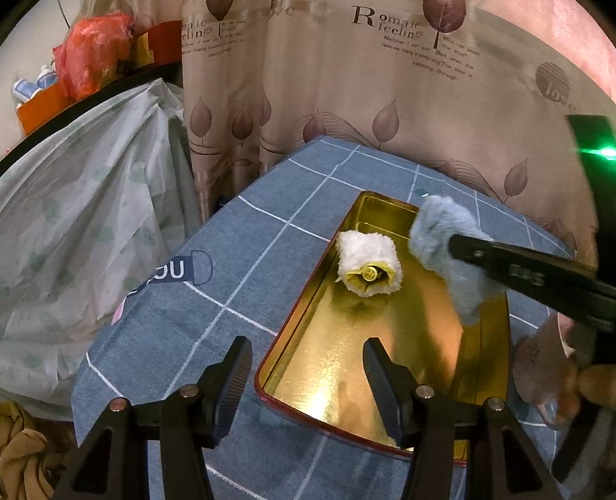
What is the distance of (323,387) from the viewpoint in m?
0.17

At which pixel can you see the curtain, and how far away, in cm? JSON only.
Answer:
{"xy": [353, 92], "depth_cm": 41.6}

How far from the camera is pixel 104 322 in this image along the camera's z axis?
48.1 cm

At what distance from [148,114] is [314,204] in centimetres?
47.9

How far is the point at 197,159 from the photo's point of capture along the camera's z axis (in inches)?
20.38

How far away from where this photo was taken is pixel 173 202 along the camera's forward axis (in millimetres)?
621

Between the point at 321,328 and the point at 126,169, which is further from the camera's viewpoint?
the point at 126,169

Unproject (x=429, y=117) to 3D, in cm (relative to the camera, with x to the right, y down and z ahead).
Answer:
(21.9, -24.7, 37.8)

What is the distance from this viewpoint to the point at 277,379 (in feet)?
0.56

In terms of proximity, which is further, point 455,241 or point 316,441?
point 455,241

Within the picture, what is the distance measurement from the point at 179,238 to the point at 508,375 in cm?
79.0

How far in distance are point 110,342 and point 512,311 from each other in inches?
17.05

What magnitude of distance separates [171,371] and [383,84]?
519 millimetres

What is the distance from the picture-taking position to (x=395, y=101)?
0.39 m

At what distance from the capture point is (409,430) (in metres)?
0.06

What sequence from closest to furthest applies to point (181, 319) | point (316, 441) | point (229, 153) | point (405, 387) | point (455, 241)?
point (405, 387)
point (316, 441)
point (455, 241)
point (181, 319)
point (229, 153)

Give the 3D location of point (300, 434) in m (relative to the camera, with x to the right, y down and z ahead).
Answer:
(-0.005, 0.129, 0.144)

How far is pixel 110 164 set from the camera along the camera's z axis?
414 millimetres
